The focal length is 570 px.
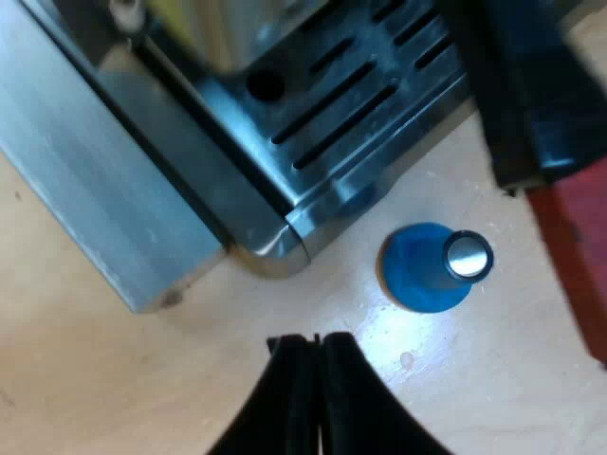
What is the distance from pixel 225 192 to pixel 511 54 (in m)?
0.169

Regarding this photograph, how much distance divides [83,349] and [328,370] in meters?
0.249

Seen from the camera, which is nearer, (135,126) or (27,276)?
(135,126)

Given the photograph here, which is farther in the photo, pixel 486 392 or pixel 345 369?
pixel 486 392

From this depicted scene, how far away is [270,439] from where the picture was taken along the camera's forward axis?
0.077 meters

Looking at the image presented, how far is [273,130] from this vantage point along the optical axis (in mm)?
273

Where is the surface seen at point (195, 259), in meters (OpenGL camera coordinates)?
(-0.054, -0.008, -0.269)

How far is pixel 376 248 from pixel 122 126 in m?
0.149

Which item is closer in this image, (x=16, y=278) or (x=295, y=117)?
(x=295, y=117)

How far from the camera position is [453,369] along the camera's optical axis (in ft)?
1.055

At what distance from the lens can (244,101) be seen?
0.273m

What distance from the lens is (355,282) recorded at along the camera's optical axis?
12.76 inches

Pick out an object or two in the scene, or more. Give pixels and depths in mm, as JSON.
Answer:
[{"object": "blue tamper", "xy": [429, 270], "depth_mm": 280}, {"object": "coffee machine", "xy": [275, 242], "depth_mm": 270}, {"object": "pale wooden table", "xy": [114, 379], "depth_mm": 310}]

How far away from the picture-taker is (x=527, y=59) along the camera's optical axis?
0.414 feet

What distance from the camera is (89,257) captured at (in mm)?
267

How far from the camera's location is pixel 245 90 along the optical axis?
0.274m

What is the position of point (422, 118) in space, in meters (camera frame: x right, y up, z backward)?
(0.054, 0.060, -0.282)

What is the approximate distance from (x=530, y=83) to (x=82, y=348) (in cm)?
26.8
